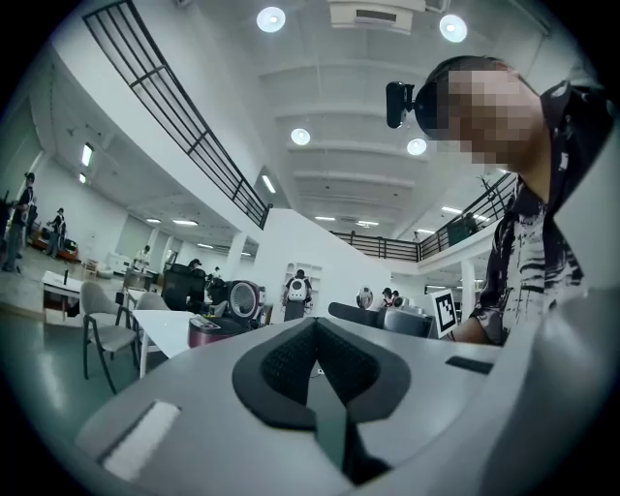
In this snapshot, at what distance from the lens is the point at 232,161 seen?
3.090 meters

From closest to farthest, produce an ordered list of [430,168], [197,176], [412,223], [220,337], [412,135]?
[220,337] < [197,176] < [412,135] < [430,168] < [412,223]

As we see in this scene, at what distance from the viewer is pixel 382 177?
586.5cm

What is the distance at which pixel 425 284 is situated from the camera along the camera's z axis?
6.230m

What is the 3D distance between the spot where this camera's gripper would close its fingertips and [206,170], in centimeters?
372.2

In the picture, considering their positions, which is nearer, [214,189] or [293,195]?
[214,189]

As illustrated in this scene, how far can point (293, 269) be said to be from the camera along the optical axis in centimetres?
403.8

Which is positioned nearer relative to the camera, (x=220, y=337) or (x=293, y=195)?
(x=220, y=337)

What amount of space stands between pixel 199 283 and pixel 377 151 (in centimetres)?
672.9

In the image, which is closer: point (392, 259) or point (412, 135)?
point (412, 135)

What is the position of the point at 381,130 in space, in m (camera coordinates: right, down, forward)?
(2.299, -3.954, 3.932)

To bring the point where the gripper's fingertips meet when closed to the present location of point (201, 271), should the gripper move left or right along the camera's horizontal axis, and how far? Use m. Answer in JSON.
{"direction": "left", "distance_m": 2.217}

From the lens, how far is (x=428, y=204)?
496.7 cm

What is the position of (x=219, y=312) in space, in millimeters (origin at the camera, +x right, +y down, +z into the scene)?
(-1390, 976, 1852)

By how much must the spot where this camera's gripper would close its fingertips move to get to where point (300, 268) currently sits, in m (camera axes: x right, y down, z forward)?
(-0.357, 0.570, 3.967)

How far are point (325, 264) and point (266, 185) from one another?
520.8cm

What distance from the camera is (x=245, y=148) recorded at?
352.6cm

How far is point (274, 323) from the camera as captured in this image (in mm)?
3220

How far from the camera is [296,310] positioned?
271.1 cm

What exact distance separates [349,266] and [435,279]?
5875 millimetres

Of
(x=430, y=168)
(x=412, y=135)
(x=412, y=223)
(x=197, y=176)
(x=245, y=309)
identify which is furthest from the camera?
(x=412, y=223)

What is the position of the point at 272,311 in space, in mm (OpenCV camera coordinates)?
(-984, 1576, 3325)

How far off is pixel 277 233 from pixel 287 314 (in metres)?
2.651

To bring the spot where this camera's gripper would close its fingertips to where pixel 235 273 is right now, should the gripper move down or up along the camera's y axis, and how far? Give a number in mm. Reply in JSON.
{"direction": "down", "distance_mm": 665}

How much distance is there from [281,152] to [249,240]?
12.075ft

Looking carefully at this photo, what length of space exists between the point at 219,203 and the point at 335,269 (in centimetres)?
333.6

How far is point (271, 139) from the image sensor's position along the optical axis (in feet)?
14.233
